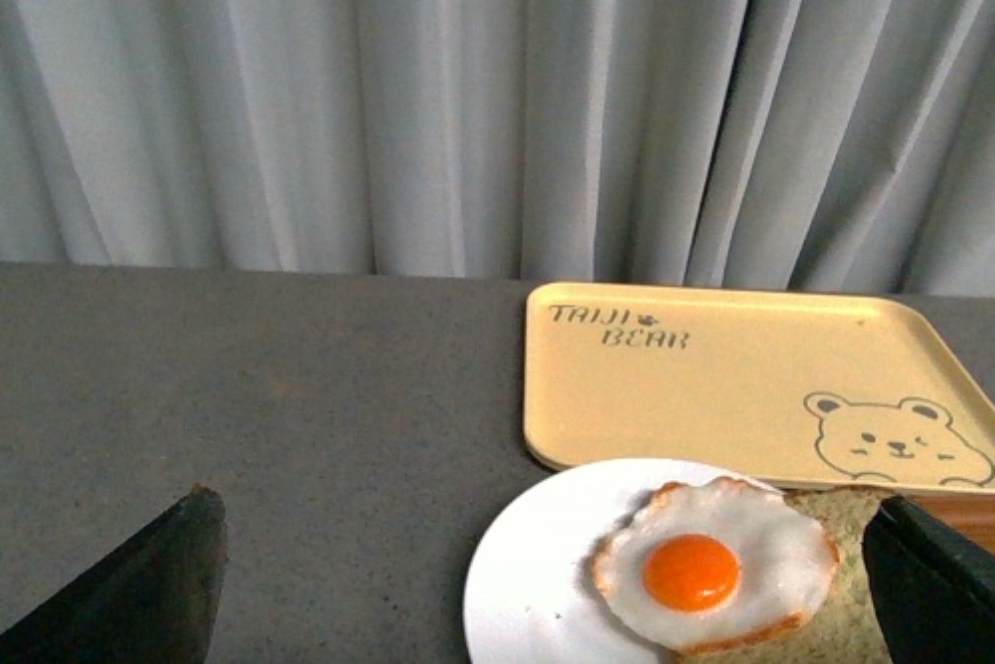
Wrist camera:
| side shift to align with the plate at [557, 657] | Right: 32 mm |
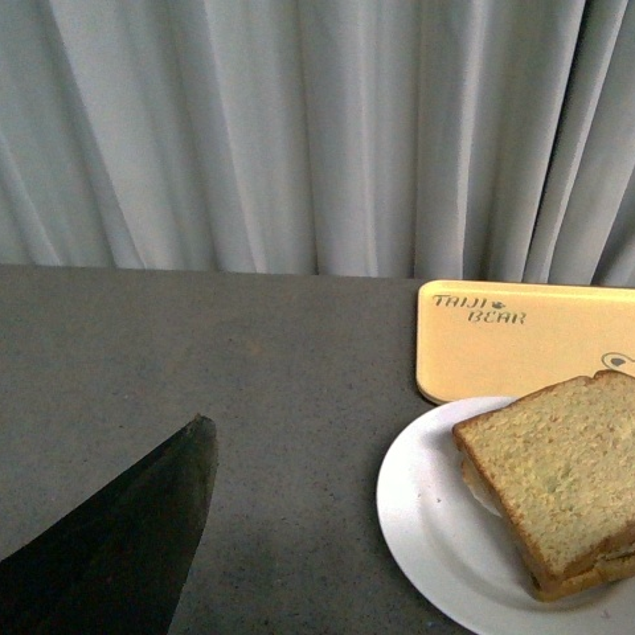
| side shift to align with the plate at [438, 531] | Right: 33 mm |
